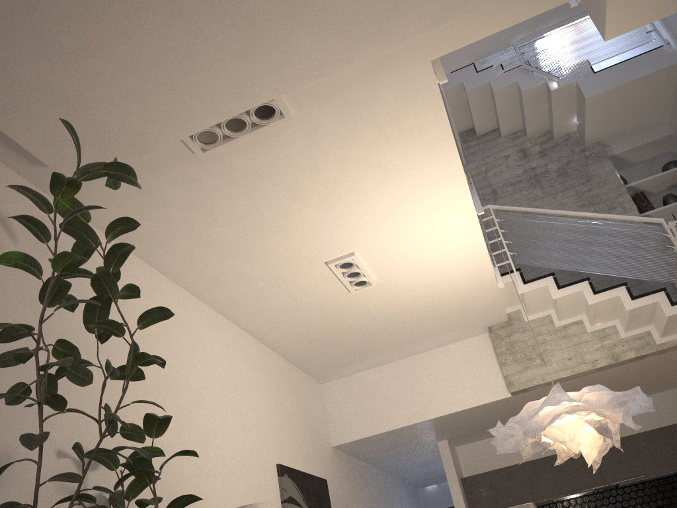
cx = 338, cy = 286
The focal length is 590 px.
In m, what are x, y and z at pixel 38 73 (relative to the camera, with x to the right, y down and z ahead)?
(-1.45, -1.02, 2.82)

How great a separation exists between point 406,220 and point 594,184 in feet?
12.1

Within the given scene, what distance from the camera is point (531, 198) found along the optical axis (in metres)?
7.42

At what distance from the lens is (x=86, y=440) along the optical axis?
131 inches

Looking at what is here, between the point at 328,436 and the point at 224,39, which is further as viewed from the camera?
the point at 328,436

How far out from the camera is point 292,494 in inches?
221

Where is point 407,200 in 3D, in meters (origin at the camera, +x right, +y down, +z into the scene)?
(0.53, -0.66, 4.46)

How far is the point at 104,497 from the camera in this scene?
3311 millimetres

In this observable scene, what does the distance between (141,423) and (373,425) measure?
379 centimetres

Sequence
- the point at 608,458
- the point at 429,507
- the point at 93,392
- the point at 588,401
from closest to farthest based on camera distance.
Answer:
1. the point at 93,392
2. the point at 588,401
3. the point at 608,458
4. the point at 429,507

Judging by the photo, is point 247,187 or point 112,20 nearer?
point 112,20

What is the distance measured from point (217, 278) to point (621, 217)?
4.08m

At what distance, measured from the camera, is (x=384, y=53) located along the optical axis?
3236 millimetres

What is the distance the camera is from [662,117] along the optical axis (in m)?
7.21

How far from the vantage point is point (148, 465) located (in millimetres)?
2829

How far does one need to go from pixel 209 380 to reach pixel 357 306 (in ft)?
5.59

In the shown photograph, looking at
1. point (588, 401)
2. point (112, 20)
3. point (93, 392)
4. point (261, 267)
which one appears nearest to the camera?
point (112, 20)

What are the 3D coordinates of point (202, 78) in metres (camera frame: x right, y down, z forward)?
(-0.70, -1.07, 3.01)

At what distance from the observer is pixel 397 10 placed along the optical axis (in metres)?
2.87

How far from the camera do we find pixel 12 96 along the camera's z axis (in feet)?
9.51

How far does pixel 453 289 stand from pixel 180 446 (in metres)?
3.07

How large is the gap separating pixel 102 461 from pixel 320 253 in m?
2.36

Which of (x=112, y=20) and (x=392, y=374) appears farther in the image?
(x=392, y=374)
